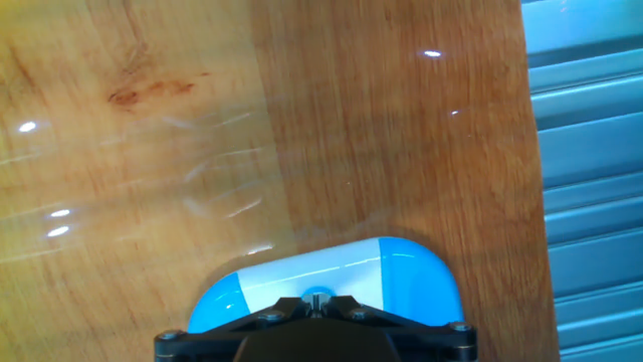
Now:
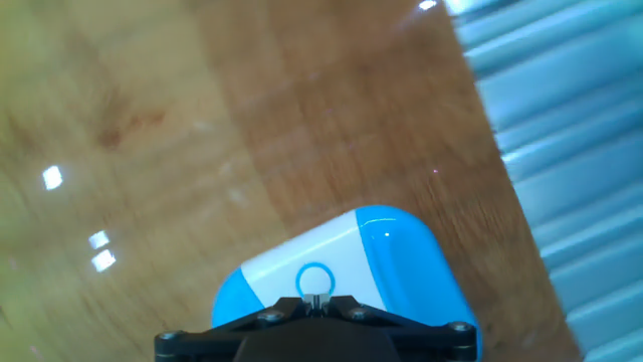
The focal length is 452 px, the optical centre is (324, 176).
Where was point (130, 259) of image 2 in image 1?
[113, 237]
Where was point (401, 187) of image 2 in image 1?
[431, 224]
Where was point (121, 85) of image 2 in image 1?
[151, 42]
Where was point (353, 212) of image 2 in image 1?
[375, 241]
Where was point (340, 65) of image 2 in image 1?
[398, 78]
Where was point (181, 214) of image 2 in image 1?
[183, 200]
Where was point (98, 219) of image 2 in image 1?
[89, 185]
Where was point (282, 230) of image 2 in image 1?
[292, 243]
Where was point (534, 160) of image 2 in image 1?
[576, 227]
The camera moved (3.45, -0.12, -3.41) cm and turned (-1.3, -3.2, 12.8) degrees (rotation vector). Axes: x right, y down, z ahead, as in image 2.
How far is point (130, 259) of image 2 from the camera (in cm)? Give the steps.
Same point in image 1: (113, 237)
Lens distortion: small
Corrected for the turn = (113, 237) rotated by (1.3, 3.2, -12.8) degrees = (160, 267)
Shift in x = 160 - 130 = 30 px
Pixels from centre = 160 - 324 = -164 px
Depth = (focal length · move right - pixels from centre · move ahead) / shift = (452 · 3.45 - (-164) · (-3.41)) / 30 = (1559.4 - 559.24) / 30 = 1000.16 / 30 = 33.3 cm
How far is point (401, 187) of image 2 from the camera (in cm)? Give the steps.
Same point in image 1: (431, 224)
Lens distortion: small
Corrected for the turn = (431, 224) rotated by (1.3, 3.2, -12.8) degrees = (465, 186)
Shift in x = 465 - 401 = 64 px
Pixels from centre = 465 - 324 = 141 px
Depth = (focal length · move right - pixels from centre · move ahead) / shift = (452 · 3.45 - 141 · (-3.41)) / 64 = (1559.4 - (-480.81)) / 64 = 2040.21 / 64 = 31.9 cm
